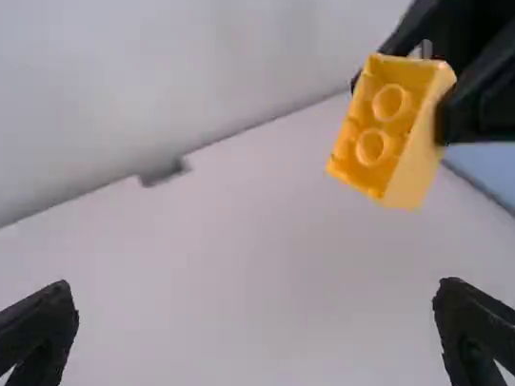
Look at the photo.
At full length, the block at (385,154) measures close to 46 millimetres.
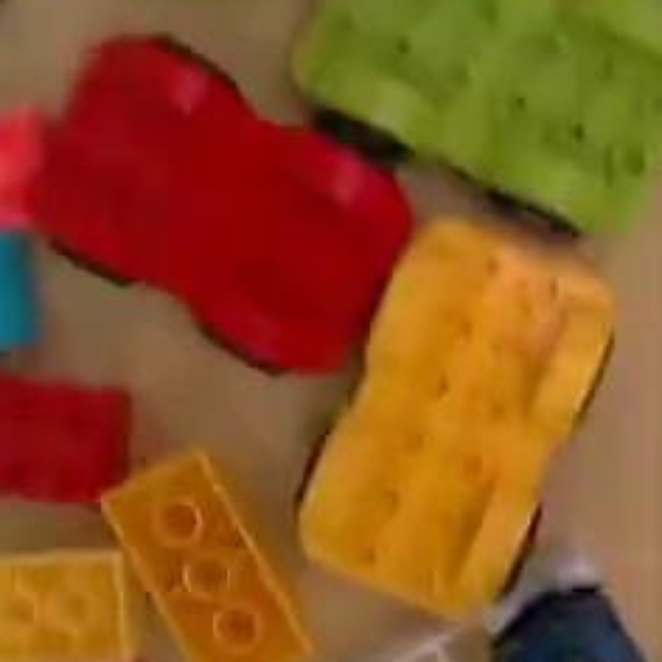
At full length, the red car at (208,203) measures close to 95 millimetres.
